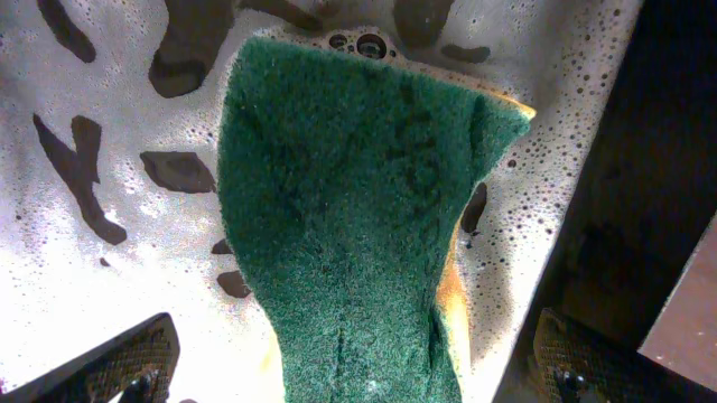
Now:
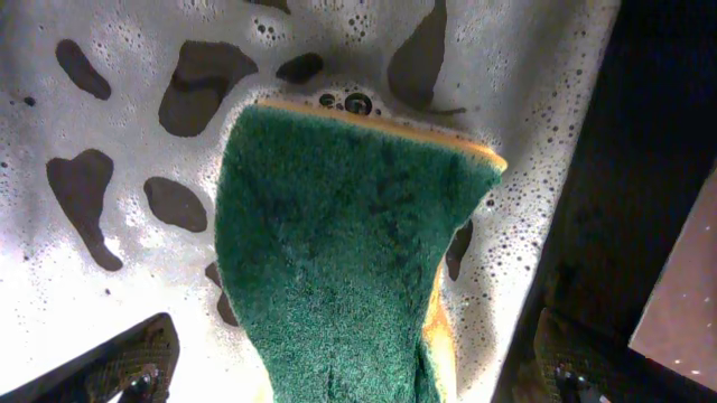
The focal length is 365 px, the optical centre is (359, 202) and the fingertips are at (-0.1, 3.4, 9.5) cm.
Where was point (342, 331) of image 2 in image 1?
[353, 292]
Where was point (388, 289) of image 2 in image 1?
[404, 244]
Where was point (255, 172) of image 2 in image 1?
[260, 113]
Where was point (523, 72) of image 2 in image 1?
[552, 12]
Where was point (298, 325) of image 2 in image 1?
[307, 285]
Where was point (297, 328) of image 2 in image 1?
[306, 288]
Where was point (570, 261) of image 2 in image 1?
[598, 221]
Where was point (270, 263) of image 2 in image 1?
[278, 216]
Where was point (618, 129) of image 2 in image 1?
[659, 76]
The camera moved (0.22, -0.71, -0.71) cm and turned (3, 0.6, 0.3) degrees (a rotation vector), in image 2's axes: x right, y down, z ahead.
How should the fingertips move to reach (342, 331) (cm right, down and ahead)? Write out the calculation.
Match in image 1: (353, 292)
Lens distortion: small
Corrected for the turn = (353, 292) rotated by (-3, -0.6, -0.3) degrees = (350, 313)
Disparity in y = 313 - 331 = -18 px
Pixels from centre = 313 - 202 = 111 px
Depth = (focal length * move down - pixels from centre * move ahead) / disparity = (365 * (-0.71) - 111 * (-0.71)) / (-18) = (-259.15 - (-78.81)) / (-18) = -180.34 / (-18) = 10.0 cm
Right of the camera = (x - centre x) * depth / focal length = (342 - 359) * 10.0 / 365 = -0.5 cm
Down from the camera = (y - centre y) * depth / focal length = (331 - 202) * 10.0 / 365 = 3.5 cm
Offset = (right, down, depth) - fingertips = (-0.5, 3.5, 10.0) - (-0.1, 3.4, 9.5) = (-0.4, 0.1, 0.5) cm
Would closing now pinch that exact spot? yes
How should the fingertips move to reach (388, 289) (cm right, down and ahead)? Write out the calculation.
Match in image 1: (404, 244)
Lens distortion: small
Corrected for the turn = (404, 244) rotated by (-3, -0.6, -0.3) degrees = (401, 263)
Disparity in y = 263 - 289 = -26 px
Pixels from centre = 263 - 202 = 61 px
Depth = (focal length * move down - pixels from centre * move ahead) / disparity = (365 * (-0.71) - 61 * (-0.71)) / (-26) = (-259.15 - (-43.31)) / (-26) = -215.84 / (-26) = 8.3 cm
Right of the camera = (x - centre x) * depth / focal length = (388 - 359) * 8.3 / 365 = 0.7 cm
Down from the camera = (y - centre y) * depth / focal length = (289 - 202) * 8.3 / 365 = 2.0 cm
Offset = (right, down, depth) - fingertips = (0.7, 2.0, 8.3) - (-0.1, 3.4, 9.5) = (0.8, -1.4, -1.2) cm
Would closing now pinch that exact spot? maybe
